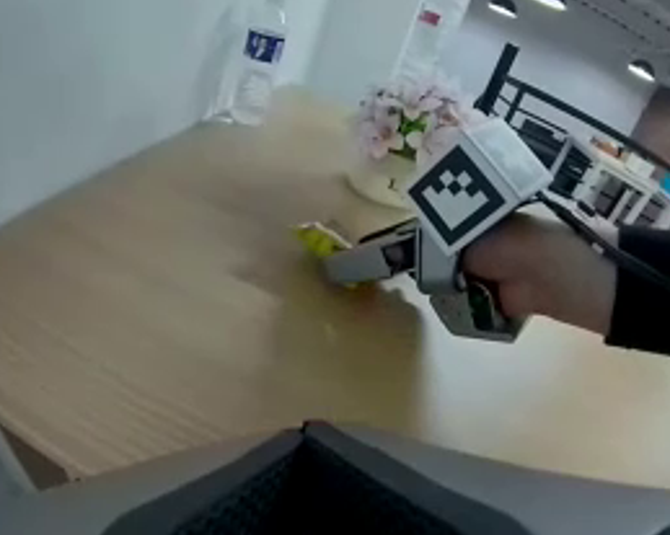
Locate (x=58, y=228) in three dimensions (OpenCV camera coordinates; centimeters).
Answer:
(-24.6, -3.1, 29.7)

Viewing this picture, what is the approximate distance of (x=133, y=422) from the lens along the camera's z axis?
0.682 feet

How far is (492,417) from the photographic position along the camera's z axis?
1.020ft

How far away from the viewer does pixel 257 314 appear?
0.314 metres

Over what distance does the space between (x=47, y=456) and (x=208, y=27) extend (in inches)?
21.38

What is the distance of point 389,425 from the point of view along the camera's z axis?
0.898ft

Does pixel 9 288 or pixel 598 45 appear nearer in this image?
pixel 9 288

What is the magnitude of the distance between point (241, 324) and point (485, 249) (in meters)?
0.190

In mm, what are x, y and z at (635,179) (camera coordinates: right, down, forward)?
(2411, -654, 2683)

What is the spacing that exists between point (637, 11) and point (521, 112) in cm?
285.8

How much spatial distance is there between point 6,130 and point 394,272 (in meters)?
0.347

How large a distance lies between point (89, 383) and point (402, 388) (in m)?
0.226

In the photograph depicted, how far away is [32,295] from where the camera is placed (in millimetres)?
239

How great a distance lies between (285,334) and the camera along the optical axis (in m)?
0.307

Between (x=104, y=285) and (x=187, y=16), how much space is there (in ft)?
1.199

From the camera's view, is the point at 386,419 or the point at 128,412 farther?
the point at 386,419

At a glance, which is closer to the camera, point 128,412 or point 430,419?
point 128,412

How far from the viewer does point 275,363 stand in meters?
0.282

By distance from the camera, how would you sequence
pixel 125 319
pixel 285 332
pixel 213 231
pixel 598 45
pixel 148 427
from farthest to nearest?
pixel 598 45 > pixel 213 231 > pixel 285 332 > pixel 125 319 > pixel 148 427

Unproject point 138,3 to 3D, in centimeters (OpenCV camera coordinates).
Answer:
(-20.3, -27.5, 32.3)

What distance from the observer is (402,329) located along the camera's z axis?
360 millimetres

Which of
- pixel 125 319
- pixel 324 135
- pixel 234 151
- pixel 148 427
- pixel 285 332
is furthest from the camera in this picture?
pixel 324 135

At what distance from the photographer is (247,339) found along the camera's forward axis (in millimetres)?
289
